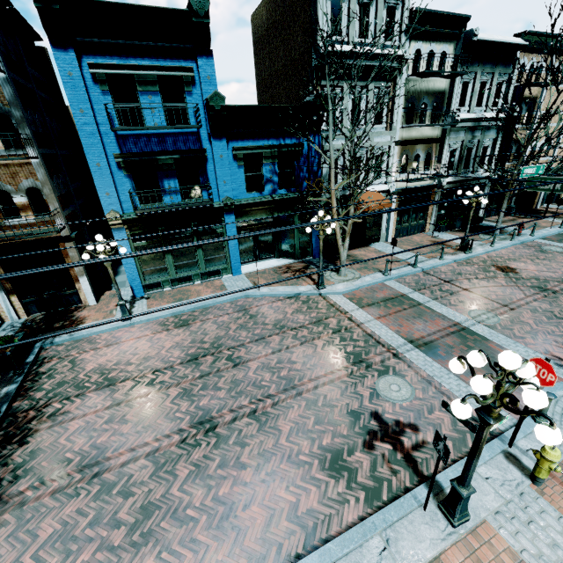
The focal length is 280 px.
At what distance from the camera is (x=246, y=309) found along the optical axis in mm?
12492

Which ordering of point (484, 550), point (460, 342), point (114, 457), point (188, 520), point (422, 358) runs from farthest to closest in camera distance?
point (460, 342) > point (422, 358) > point (114, 457) > point (188, 520) > point (484, 550)

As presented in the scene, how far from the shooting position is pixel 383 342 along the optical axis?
9883 millimetres

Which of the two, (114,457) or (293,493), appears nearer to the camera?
(293,493)

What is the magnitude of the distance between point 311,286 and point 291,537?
988 centimetres

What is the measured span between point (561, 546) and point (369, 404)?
12.7 feet

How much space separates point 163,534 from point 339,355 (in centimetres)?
627

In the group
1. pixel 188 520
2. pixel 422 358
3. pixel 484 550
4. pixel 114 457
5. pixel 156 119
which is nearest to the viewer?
pixel 484 550

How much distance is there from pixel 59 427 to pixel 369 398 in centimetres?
837

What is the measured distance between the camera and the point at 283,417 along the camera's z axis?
7379 mm

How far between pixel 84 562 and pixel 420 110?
906 inches

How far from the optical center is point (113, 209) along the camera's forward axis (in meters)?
12.1

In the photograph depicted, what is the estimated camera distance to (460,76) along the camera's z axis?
53.3ft

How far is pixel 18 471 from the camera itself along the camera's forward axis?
255 inches

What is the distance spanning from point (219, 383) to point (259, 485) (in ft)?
10.7

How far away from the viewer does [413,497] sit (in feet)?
17.8

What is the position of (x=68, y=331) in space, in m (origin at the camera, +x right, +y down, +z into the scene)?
(-1.78, 0.41, 2.35)

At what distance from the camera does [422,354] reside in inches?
364

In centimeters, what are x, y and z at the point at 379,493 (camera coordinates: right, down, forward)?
(197, 426, 567)

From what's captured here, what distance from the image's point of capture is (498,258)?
52.5 ft

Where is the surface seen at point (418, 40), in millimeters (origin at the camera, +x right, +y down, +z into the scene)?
(7422, -13102, 15273)

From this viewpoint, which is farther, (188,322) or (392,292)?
(392,292)
